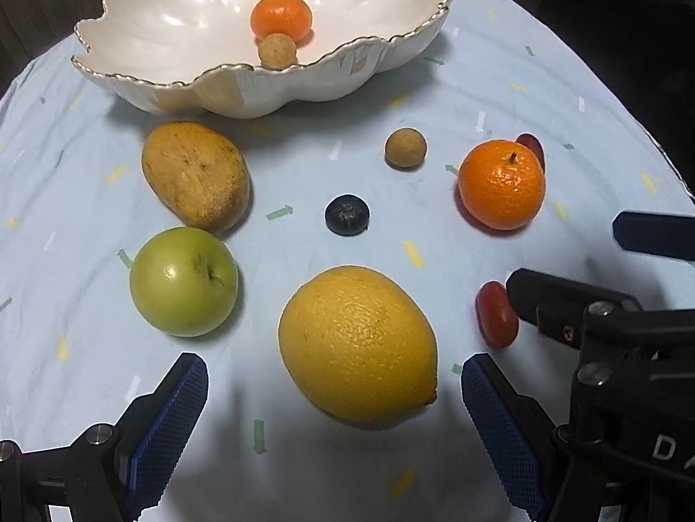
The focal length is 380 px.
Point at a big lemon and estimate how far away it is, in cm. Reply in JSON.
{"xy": [357, 343], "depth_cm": 11.6}
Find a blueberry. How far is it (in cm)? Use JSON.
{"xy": [347, 214], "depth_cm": 18.2}
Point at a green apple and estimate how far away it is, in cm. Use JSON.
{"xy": [183, 281], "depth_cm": 13.7}
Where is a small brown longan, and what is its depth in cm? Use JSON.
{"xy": [277, 50], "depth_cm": 22.1}
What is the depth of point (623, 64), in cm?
47.0
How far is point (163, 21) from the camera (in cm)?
26.0
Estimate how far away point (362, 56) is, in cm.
16.5
